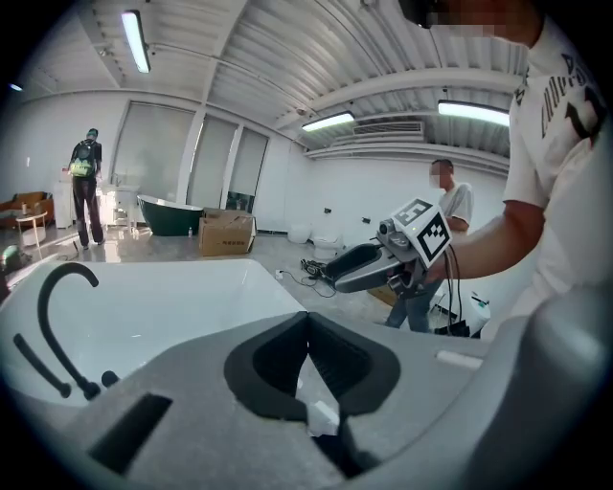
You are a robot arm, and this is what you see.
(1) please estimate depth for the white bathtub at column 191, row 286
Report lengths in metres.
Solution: 0.74
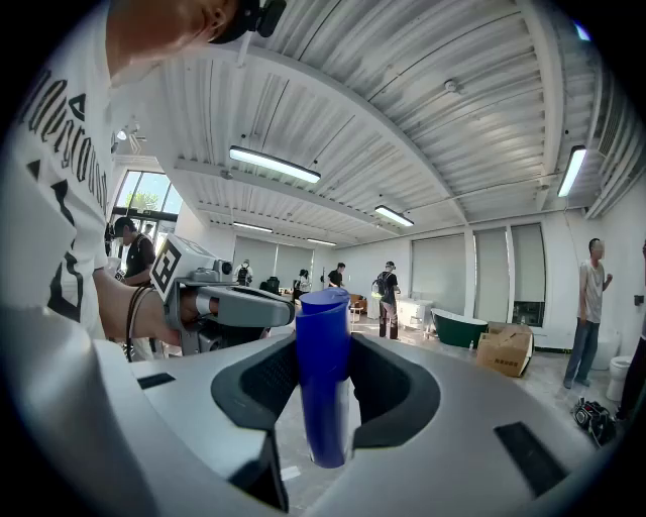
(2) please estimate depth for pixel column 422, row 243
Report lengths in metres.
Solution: 4.11
